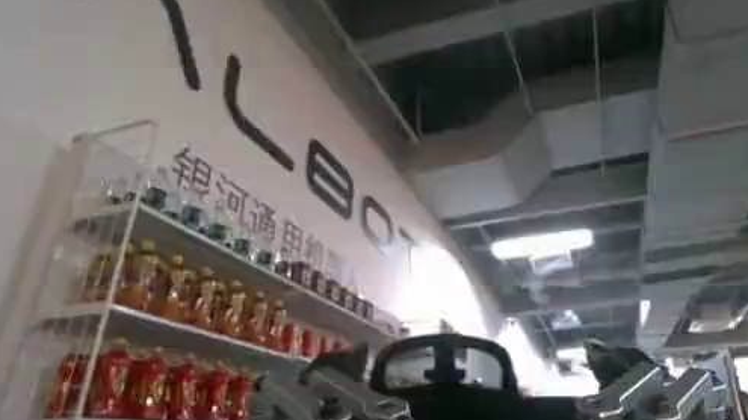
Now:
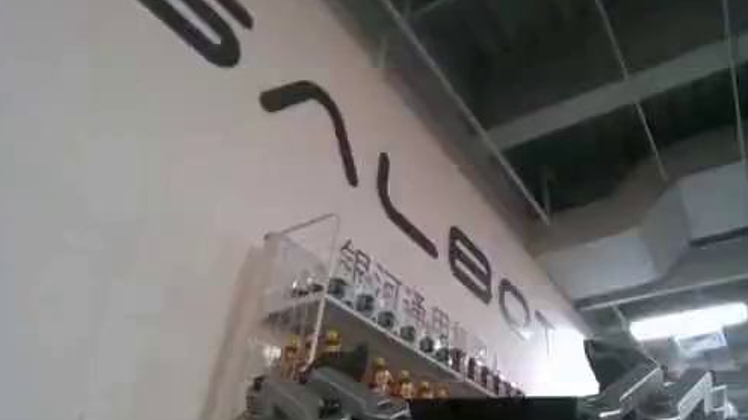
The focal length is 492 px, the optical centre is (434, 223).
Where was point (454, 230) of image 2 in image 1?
[314, 144]
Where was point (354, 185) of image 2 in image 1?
[196, 88]
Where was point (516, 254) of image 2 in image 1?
[382, 172]
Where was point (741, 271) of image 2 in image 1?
[590, 201]
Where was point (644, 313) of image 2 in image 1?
[505, 234]
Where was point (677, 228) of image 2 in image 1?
[539, 158]
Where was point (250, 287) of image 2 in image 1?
[53, 193]
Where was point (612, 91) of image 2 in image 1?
[485, 15]
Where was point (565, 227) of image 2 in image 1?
[435, 149]
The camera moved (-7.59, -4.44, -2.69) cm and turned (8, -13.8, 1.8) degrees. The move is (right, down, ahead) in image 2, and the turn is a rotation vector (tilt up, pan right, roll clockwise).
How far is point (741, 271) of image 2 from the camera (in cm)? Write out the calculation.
Same point in image 1: (590, 201)
Lens distortion: small
With the camera's turn undone = (590, 201) rotated by (-8, 13.8, -1.8) degrees = (735, 264)
Shift in y = 264 - 271 = -7 px, too small to triangulate
Estimated depth ≈ 298.6 cm
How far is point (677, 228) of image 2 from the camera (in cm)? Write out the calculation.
Same point in image 1: (539, 158)
Lens distortion: small
With the camera's turn undone = (539, 158) rotated by (-8, 13.8, -1.8) degrees = (670, 219)
Shift in y = 219 - 228 = -9 px, too small to triangulate
Estimated depth ≈ 289.2 cm
